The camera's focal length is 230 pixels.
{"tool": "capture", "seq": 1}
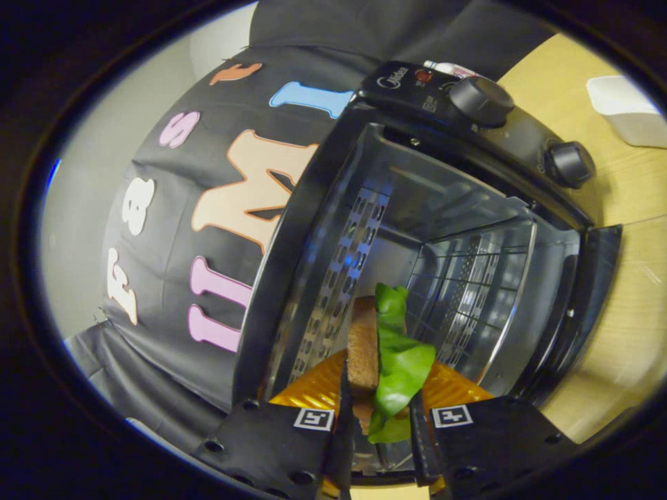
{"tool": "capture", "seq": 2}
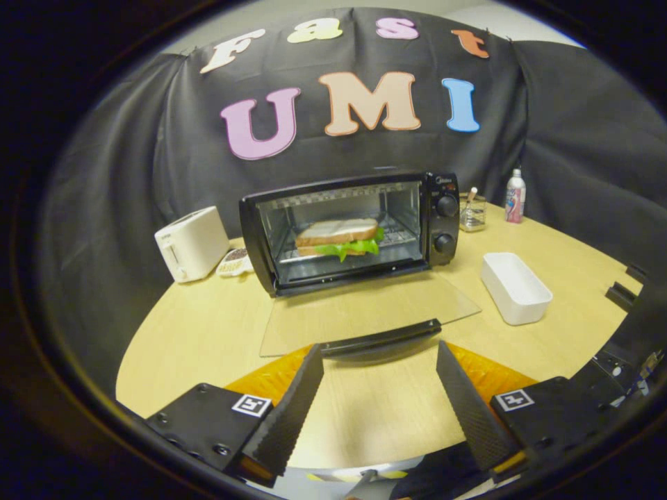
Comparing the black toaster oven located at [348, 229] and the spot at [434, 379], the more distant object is the black toaster oven located at [348, 229].
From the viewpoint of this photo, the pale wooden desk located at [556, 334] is 16.9cm away.
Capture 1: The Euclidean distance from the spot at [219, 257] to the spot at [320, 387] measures 47.1cm.
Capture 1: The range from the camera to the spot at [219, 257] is 47.7cm.
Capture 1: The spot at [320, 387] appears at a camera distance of 8.5cm.
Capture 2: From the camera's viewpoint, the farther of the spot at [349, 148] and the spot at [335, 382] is the spot at [349, 148].
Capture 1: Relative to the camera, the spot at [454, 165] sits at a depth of 10.9cm.
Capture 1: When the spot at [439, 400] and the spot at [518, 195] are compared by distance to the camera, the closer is the spot at [439, 400].
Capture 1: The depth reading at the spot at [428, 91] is 8.7cm.
